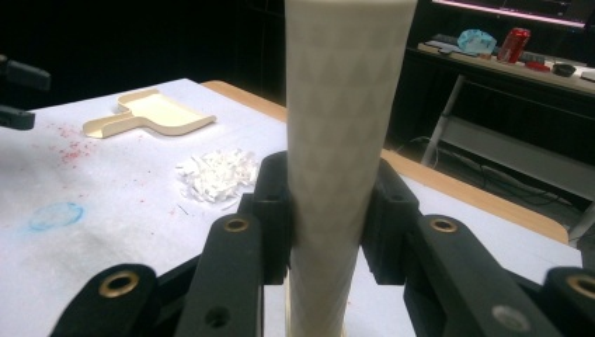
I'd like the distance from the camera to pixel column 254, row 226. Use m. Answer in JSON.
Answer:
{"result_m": 0.071}
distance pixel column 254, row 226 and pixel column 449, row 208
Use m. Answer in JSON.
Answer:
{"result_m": 0.435}
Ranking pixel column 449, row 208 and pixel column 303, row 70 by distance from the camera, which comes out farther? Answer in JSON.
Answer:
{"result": "pixel column 449, row 208"}
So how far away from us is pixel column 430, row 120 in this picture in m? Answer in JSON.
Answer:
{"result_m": 1.743}
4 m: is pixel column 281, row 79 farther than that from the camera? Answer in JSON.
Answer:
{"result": false}
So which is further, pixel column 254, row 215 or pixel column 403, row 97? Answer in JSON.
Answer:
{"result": "pixel column 403, row 97"}
